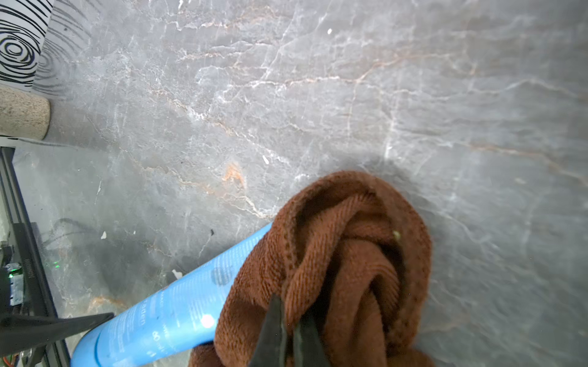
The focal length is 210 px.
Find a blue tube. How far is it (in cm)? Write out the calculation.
Position in the image: (170, 323)
Edge pixels: (166, 287), (200, 343)
Apparent size = √((200 − 166)² + (343 − 287)²) = 66 px
Real size ≈ 3.7 cm
Depth = focal length × real size / apparent size = 210 × 3.7 / 66 = 11.8 cm
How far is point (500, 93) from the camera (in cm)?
7.5
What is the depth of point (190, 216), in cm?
14.8
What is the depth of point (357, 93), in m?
0.099
